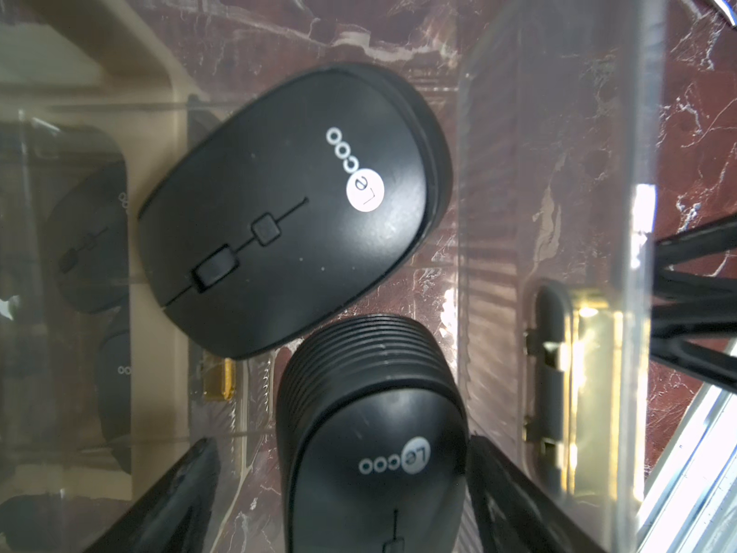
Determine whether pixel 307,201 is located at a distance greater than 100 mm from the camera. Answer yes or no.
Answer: No
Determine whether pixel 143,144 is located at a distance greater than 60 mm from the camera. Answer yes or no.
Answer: Yes
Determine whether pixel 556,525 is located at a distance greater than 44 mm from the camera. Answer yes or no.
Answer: Yes
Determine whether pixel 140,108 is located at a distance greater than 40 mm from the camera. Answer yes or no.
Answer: Yes
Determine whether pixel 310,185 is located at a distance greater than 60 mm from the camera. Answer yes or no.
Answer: Yes
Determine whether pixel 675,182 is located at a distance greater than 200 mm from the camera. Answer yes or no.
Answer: Yes
